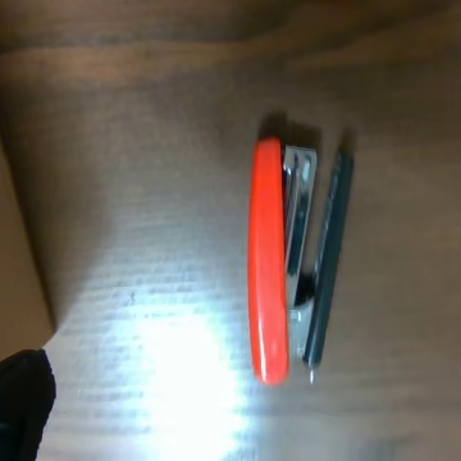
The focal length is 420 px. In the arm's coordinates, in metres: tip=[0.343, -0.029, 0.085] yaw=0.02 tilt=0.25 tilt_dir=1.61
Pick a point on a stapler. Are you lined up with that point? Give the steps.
Stapler: at (288, 292)
Where the gripper would land: (256, 284)
Gap right in the image ≈ 0.014 m
Gap up in the image ≈ -0.009 m
Image right, in the arm's axes = (cos(yaw), sin(yaw)) = (cos(0.02), sin(0.02)) = (1.000, 0.020)
Image up, in the arm's axes = (-sin(yaw), cos(yaw)) = (-0.020, 1.000)
Move = gap right × image right + gap up × image up = 0.014 × (1.000, 0.020) + (-0.009) × (-0.020, 1.000) = (0.014, -0.009) m
Target = tip + move = (0.343, -0.029) + (0.014, -0.009) = (0.357, -0.038) m
Distance to move = √(0.014² + (-0.009)²) = 0.017 m
Lined up (within 0.02 m)? 0.017 < 0.02, so yes
